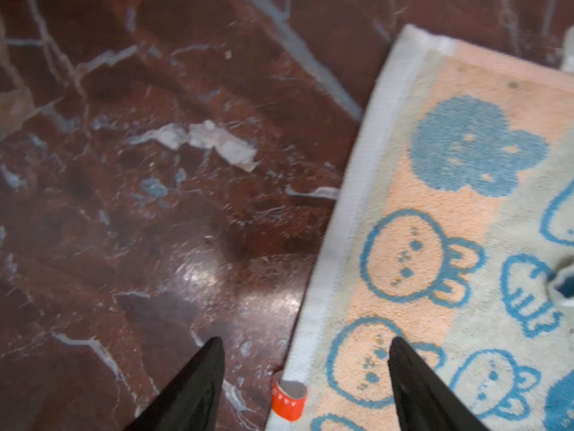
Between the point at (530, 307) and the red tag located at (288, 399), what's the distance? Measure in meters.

About 0.152 m.

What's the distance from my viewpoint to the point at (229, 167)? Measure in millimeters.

About 117 mm.

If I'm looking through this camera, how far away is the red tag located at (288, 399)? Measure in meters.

About 0.131 m.

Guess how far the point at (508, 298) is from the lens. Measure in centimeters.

About 13.2 cm.

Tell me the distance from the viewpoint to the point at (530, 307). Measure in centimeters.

About 13.5 cm.

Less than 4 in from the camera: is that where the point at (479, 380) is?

No.

